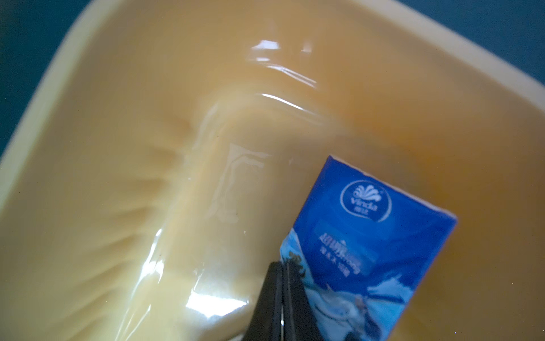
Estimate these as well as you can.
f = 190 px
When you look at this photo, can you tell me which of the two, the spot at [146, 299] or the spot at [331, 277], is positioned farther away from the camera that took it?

I'd go with the spot at [146, 299].

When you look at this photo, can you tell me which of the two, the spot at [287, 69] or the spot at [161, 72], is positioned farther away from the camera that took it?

I'd go with the spot at [287, 69].

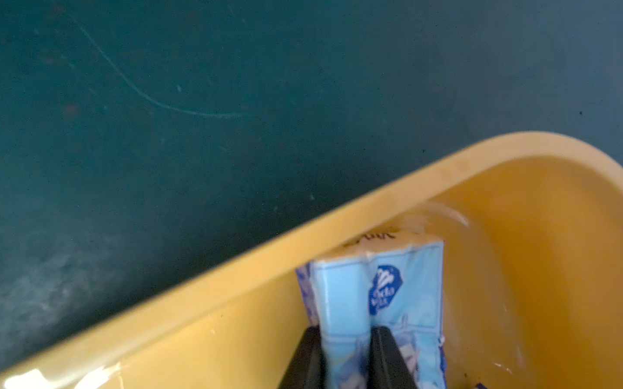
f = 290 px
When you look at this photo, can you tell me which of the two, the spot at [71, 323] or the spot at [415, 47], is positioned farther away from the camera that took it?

I'd go with the spot at [415, 47].

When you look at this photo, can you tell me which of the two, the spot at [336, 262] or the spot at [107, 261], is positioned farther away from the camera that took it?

I'd go with the spot at [107, 261].

